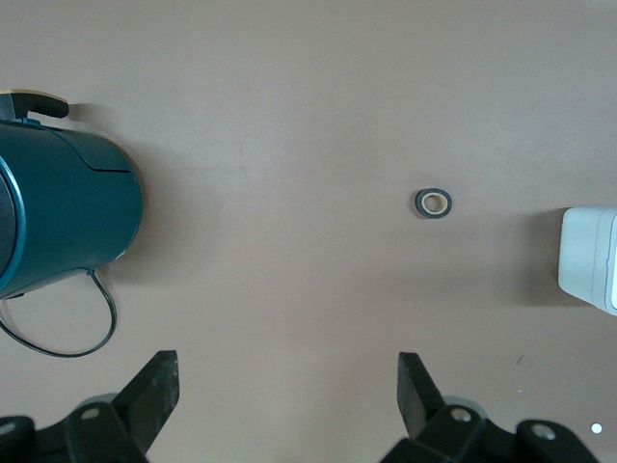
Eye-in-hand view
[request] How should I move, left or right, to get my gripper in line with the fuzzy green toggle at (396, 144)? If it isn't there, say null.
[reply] null
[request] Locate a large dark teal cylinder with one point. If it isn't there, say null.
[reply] (57, 212)
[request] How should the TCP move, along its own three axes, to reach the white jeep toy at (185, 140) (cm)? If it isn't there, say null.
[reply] null
